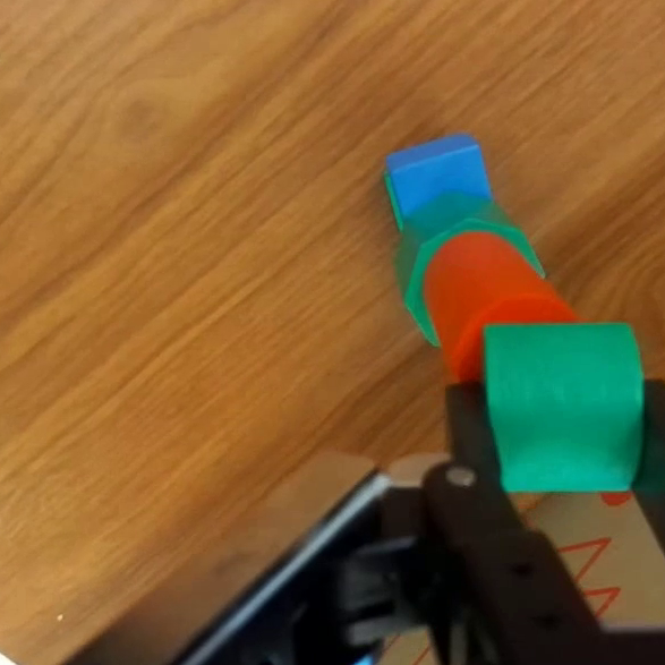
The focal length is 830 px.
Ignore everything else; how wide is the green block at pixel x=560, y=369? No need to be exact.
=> 3 cm
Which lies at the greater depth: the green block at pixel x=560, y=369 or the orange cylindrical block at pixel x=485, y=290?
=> the orange cylindrical block
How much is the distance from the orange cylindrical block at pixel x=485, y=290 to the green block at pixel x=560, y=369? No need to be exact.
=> 4 cm
